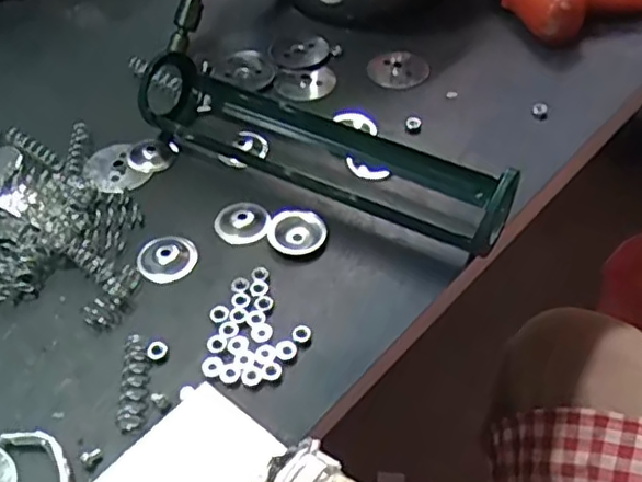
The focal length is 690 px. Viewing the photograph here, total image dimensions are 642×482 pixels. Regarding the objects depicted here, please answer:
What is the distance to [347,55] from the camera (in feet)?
1.827

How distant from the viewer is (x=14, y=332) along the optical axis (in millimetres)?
369

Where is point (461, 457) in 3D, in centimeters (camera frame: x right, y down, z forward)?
(18.9, 29.1, 92.3)

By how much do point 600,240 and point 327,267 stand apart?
1.168 metres

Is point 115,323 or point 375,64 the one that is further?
point 375,64

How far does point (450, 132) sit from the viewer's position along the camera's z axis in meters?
0.490

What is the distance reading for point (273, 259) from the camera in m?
0.401

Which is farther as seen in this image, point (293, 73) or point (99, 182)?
point (293, 73)

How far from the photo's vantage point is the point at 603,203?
54.10 inches

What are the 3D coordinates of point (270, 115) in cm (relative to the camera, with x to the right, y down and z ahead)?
(-3.5, -8.6, 47.2)

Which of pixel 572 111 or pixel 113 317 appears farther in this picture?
pixel 572 111

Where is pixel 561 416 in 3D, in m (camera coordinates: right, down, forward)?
(0.177, 0.129, 0.505)

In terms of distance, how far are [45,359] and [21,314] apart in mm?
36

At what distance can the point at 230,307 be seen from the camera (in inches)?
14.77

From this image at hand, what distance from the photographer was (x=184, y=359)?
35.6cm

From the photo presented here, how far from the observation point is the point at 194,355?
35.7 cm

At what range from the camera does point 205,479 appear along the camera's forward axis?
0.312 metres

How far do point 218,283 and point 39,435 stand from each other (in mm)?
120

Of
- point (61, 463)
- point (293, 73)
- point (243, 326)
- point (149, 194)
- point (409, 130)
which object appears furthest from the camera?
point (293, 73)

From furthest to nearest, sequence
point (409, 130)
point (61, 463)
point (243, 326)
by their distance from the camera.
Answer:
point (409, 130)
point (243, 326)
point (61, 463)

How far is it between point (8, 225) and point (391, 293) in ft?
0.761

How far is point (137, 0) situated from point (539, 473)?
0.500 m

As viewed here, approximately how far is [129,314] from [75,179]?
0.116m
